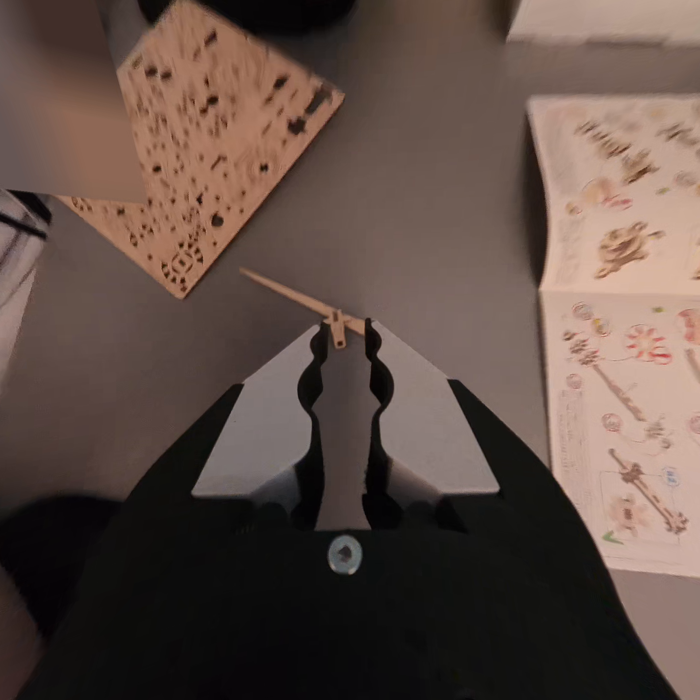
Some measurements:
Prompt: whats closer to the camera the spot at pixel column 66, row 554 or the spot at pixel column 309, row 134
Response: the spot at pixel column 66, row 554

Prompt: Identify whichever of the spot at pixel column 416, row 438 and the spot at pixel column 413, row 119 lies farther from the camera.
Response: the spot at pixel column 413, row 119

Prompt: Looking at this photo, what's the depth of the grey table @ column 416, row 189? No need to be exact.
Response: ~0.21 m

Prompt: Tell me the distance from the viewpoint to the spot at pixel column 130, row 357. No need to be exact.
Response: ~0.20 m

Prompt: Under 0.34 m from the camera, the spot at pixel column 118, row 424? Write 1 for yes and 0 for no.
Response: 1

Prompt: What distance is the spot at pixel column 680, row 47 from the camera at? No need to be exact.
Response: ~0.21 m

